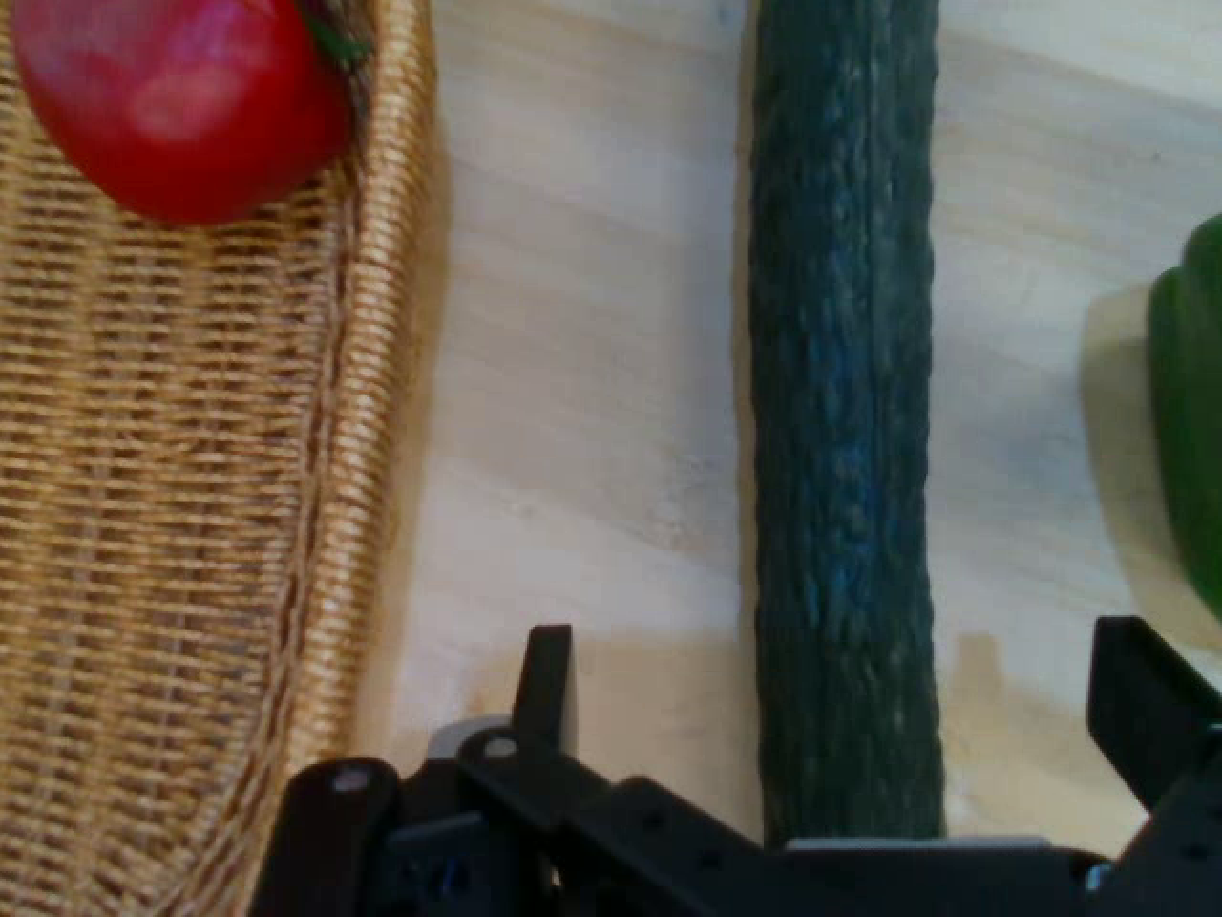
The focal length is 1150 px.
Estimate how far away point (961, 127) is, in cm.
28.0
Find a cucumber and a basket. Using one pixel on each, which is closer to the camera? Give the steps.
Cucumber: at (846, 67), depth ≈ 24.3 cm
Basket: at (201, 383), depth ≈ 29.6 cm
Comparison: 24.3 < 29.6
Answer: cucumber
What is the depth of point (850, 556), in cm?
23.0
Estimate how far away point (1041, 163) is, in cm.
27.4
